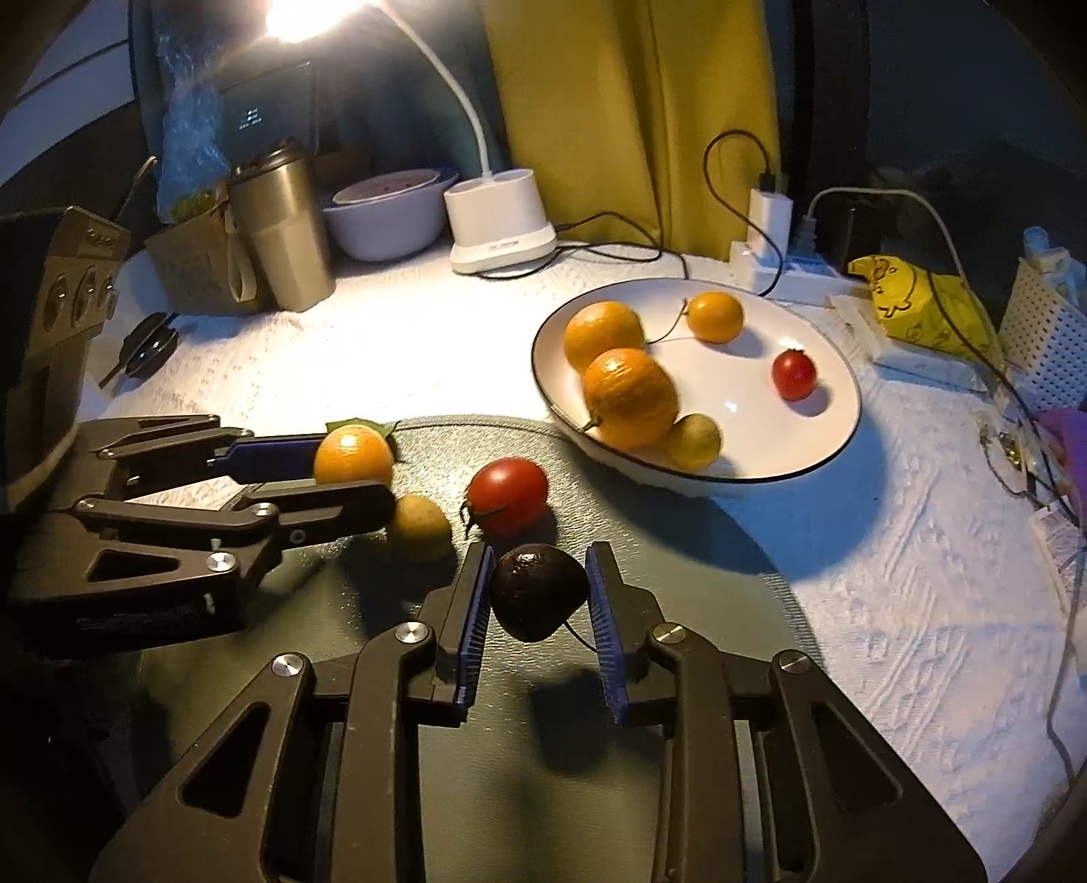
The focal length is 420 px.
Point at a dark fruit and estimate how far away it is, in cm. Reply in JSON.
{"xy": [539, 593], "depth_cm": 10.5}
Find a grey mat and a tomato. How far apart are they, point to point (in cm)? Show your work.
Grey mat: at (680, 544), depth ~ 15.6 cm
Tomato: at (508, 494), depth ~ 15.1 cm
Difference in the image plane ~ 7.0 cm
Depth difference = 15.6 - 15.1 = 0.5 cm
Total distance = sqrt(difference in the image plane**2 + depth difference**2) = sqrt(7.0**2 + 0.5**2) = 7.0 cm
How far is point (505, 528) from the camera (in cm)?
15.4
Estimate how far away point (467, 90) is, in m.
0.285
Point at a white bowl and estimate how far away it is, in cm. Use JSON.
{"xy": [802, 469], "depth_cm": 13.7}
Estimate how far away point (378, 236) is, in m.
0.358
